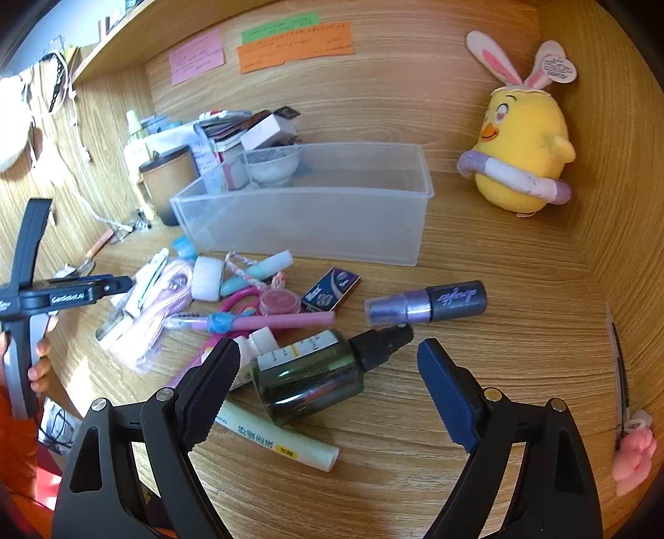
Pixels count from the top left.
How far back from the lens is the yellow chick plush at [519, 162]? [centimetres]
20.1 cm.
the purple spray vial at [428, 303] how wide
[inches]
0.9 in.
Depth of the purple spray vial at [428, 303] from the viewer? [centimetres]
16.2 cm.
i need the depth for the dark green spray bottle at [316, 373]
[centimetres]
11.8 cm.
